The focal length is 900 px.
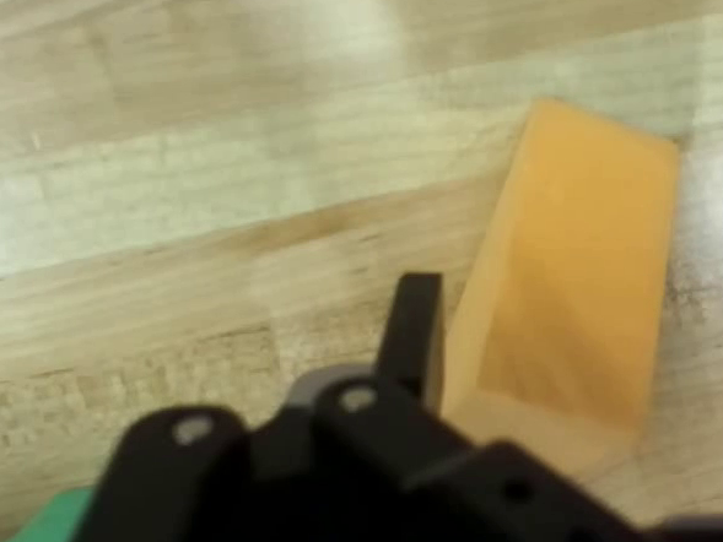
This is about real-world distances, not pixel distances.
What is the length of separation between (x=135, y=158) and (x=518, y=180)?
0.09 metres

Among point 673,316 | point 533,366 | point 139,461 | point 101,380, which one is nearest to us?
point 139,461

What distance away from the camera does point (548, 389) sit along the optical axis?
0.18 metres

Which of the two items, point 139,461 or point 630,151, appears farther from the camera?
point 630,151

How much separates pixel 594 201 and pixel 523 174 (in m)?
0.02

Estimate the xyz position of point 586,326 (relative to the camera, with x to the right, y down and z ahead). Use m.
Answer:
(0.047, 0.012, 0.185)

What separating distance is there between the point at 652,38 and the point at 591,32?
15 mm

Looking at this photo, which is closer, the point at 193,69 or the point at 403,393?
the point at 403,393

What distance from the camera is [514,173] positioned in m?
0.21

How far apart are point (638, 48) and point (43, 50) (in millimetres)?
138

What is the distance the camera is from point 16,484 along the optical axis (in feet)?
0.85

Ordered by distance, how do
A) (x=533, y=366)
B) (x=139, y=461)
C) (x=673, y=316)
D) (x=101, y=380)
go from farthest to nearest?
(x=101, y=380), (x=673, y=316), (x=533, y=366), (x=139, y=461)

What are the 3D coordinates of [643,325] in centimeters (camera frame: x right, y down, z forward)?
(6.1, 1.2, 18.9)

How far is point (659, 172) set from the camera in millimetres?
204

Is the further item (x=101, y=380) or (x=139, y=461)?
(x=101, y=380)

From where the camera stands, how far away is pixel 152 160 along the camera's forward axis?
22.7cm

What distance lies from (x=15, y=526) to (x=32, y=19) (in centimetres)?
13.4

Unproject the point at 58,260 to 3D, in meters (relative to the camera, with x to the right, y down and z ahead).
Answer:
(-0.072, -0.003, 0.237)

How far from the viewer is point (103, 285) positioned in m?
0.24

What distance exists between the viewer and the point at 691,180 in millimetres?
216

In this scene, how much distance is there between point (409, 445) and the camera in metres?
0.11

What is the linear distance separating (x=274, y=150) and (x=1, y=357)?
0.09m

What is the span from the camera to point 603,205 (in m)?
0.20
